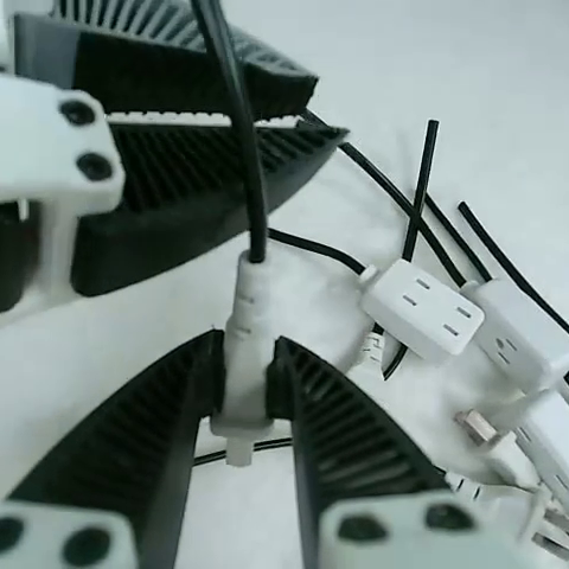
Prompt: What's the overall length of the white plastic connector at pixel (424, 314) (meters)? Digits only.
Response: 0.053

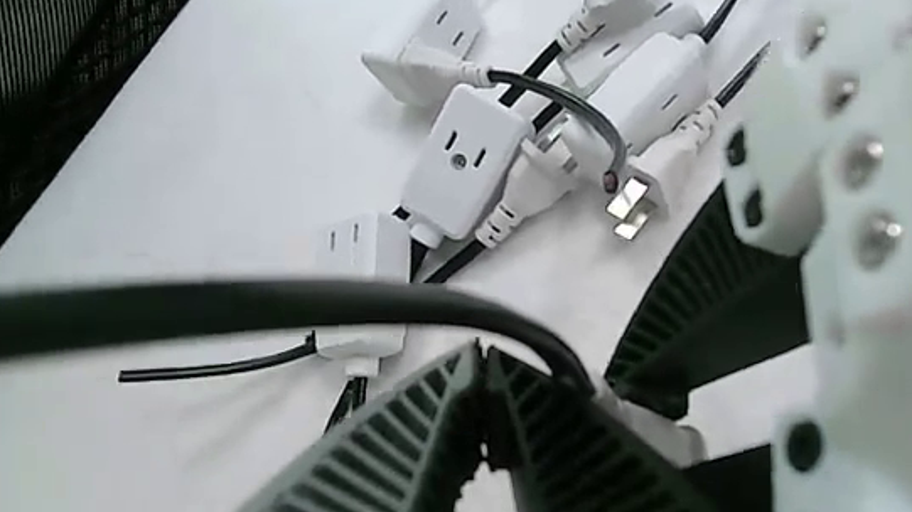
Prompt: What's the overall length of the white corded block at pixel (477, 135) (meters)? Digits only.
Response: 0.052

